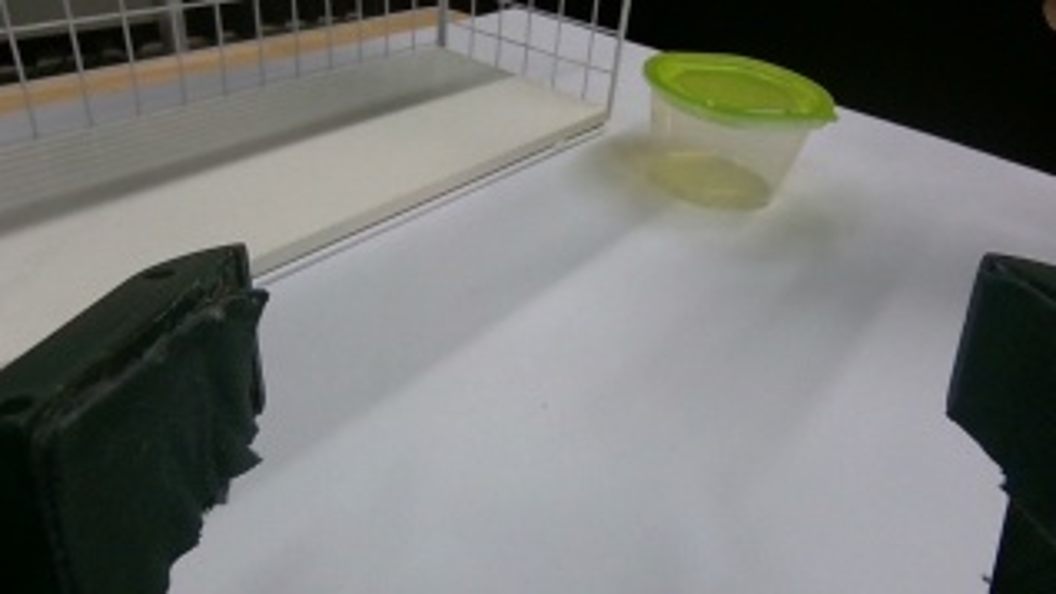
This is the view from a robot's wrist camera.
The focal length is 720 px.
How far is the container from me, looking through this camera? 15.2 in
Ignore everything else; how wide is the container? 3.2 in
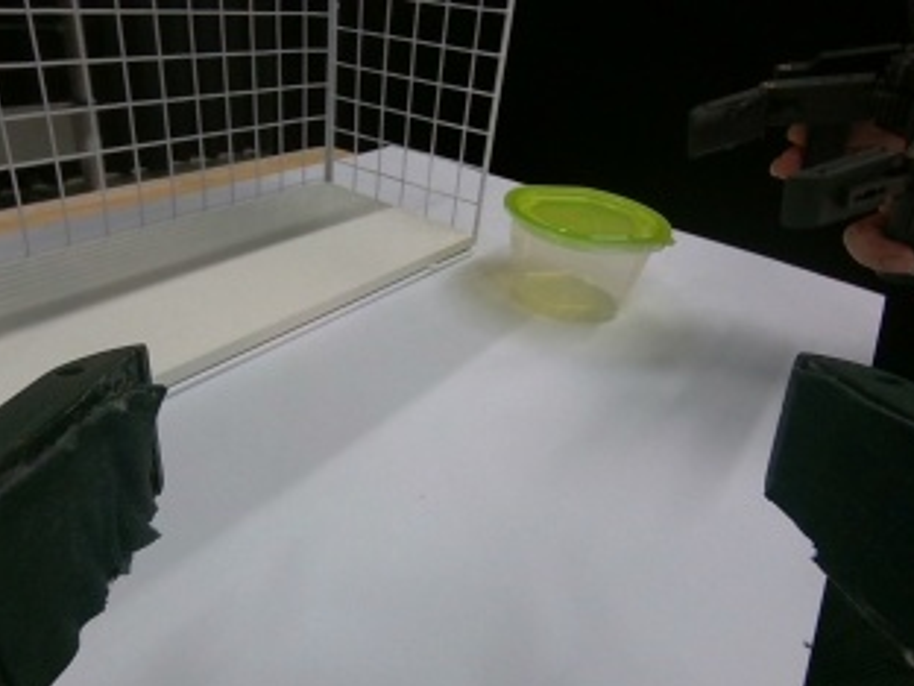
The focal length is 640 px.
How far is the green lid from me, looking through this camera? 16.9 in
